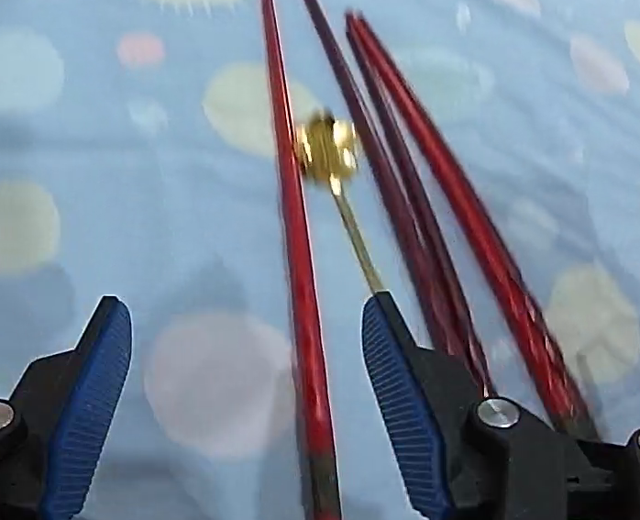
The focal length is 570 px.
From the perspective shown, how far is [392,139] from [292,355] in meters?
0.099

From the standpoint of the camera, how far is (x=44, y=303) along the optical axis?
0.525ft

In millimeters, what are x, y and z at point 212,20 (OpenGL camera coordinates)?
(-46, 104, -228)

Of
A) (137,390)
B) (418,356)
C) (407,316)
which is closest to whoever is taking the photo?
(418,356)

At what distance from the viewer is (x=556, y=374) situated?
198 mm

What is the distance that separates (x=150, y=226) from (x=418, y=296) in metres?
0.096

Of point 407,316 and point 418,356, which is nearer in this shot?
point 418,356

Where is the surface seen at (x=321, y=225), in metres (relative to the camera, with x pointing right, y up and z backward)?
(0.001, 0.012, -0.201)

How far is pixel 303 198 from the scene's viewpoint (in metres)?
0.201

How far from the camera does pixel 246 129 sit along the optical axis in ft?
0.684

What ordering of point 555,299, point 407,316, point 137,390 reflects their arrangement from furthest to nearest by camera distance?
point 555,299
point 407,316
point 137,390

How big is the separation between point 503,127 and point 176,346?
176 mm

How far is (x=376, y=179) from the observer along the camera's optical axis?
21.6 centimetres

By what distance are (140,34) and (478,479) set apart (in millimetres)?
211

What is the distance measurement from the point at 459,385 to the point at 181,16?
7.94 inches

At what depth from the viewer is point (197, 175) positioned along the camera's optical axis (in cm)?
19.4

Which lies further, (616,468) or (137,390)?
(137,390)

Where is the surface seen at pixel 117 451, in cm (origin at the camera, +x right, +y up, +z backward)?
(-5.6, -5.7, -15.0)

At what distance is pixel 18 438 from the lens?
7.1cm

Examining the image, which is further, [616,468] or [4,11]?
[4,11]

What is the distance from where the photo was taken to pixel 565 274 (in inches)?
8.77

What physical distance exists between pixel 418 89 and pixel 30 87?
0.166 m

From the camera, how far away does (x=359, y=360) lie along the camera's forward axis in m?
0.184
